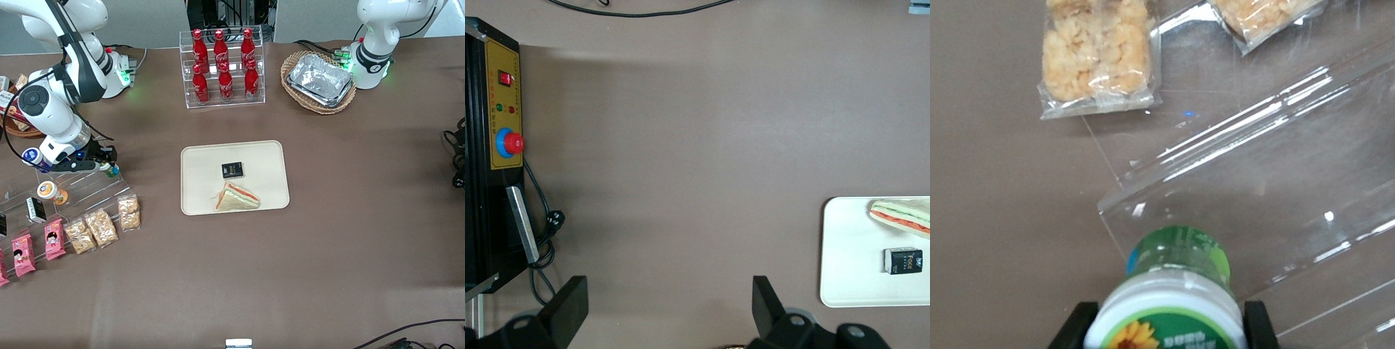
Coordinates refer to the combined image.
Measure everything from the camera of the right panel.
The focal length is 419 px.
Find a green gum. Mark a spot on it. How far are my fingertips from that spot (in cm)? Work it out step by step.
Where the fingertips would meet: at (1174, 317), depth ≈ 15.5 cm
Green gum: at (1164, 347), depth ≈ 12.4 cm
Forward = object depth - fingertip depth = 12.4 - 15.5 = -3.1 cm
Right of the fingertips ≈ -0.1 cm
Down from the fingertips ≈ -0.2 cm
Total distance = √(forward² + right² + down²) = √((-3.1)² + (-0.1)² + (-0.2)²) = 3.1 cm
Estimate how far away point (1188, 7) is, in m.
0.277
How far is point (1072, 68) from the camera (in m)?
0.233
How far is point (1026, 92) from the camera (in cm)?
28.7
